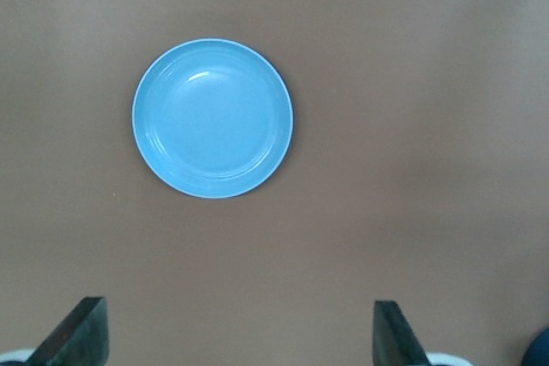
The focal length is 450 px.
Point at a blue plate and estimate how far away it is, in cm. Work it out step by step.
Position in the image: (213, 108)
Opposite edges: (132, 118), (292, 118)
Apparent size = 292 − 132 = 160 px
Actual size ≈ 19.9 cm
Depth = focal length × actual size ÷ apparent size = 450 × 19.9 ÷ 160 = 56.0 cm
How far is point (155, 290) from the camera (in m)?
0.624
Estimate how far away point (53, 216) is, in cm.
60.6
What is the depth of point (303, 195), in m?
0.600
